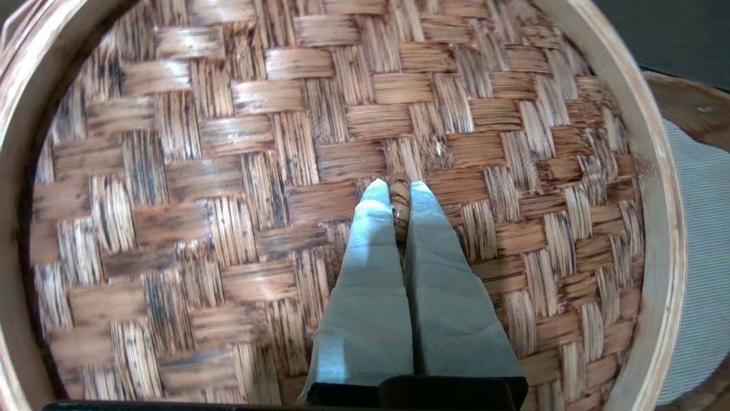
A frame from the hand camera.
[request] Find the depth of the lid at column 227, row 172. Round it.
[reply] 5 in
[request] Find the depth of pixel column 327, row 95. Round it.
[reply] 6 in
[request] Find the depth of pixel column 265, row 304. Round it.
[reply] 5 in
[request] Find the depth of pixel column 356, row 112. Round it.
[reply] 6 in
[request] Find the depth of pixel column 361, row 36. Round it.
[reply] 6 in
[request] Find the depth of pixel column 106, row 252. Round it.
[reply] 5 in
